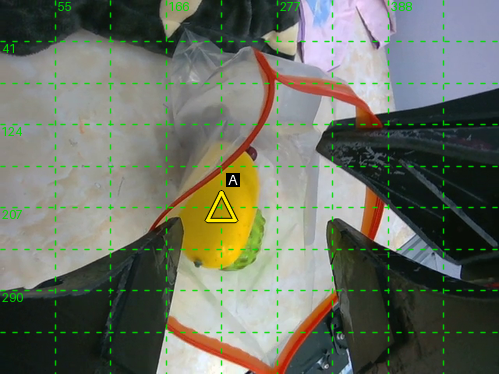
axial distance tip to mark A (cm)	6.4
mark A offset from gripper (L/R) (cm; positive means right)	-2.7
